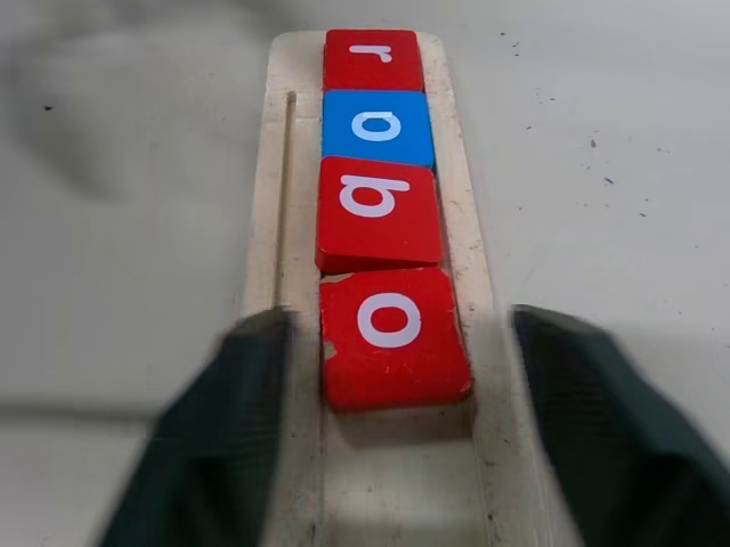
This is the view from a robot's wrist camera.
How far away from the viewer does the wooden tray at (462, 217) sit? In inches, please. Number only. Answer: 5
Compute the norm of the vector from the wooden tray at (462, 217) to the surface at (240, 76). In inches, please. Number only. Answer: 4
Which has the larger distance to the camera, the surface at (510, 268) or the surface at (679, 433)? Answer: surface at (510, 268)
